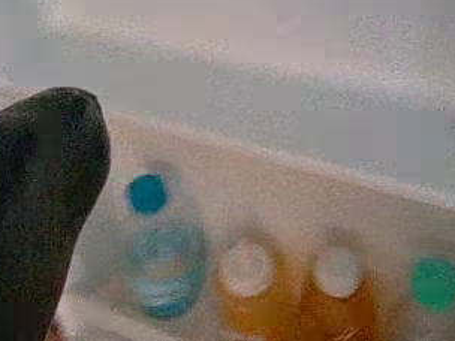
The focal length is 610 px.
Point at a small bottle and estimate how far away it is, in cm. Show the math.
Pixel: (165, 247)
Edges: (127, 246), (204, 246)
Size in pixels = 204 - 127 = 77 px
Actual size ≈ 5.7 cm
Depth = focal length * actual size / size in pixels = 610 * 5.7 / 77 = 45.2 cm
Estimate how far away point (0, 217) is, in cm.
6.8
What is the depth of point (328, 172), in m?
0.268
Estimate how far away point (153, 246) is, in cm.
44.1
